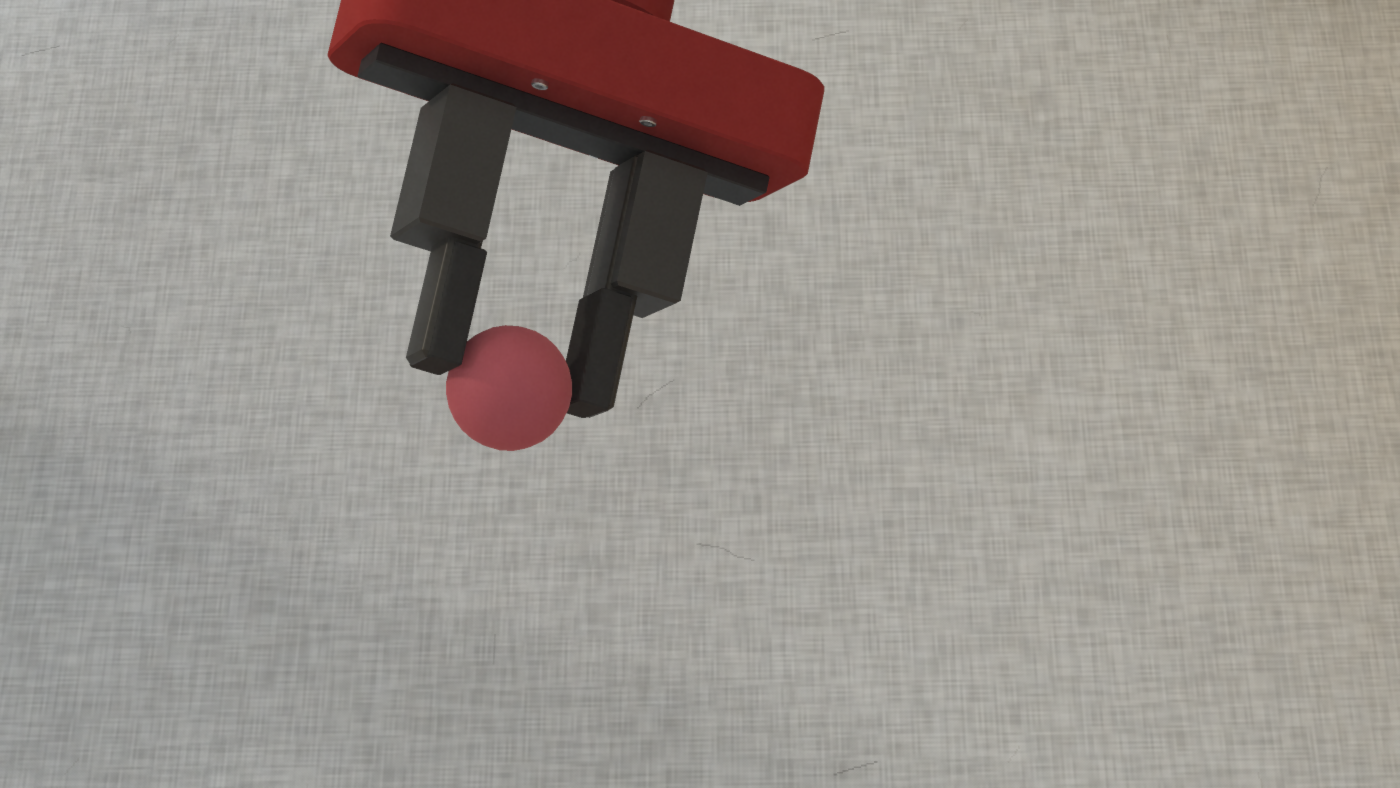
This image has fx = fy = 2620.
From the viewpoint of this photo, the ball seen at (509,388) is 73 cm away.
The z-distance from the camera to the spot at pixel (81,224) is 101 cm.
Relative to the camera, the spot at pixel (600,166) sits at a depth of 102 cm.
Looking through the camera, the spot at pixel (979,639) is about 90 cm away.
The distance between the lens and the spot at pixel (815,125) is 77 cm.
